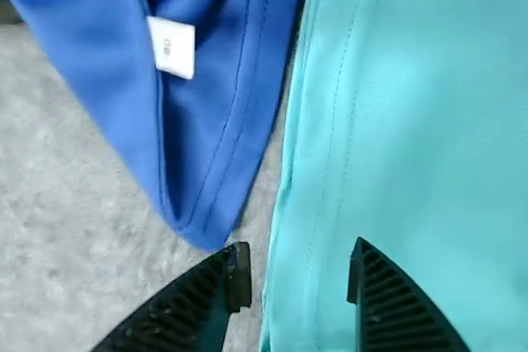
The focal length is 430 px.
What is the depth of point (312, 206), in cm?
16.0
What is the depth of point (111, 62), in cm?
13.3
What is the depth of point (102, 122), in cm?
14.5
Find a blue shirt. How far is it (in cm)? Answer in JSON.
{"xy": [192, 131], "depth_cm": 14.9}
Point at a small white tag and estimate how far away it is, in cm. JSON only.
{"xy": [171, 47], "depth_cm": 12.6}
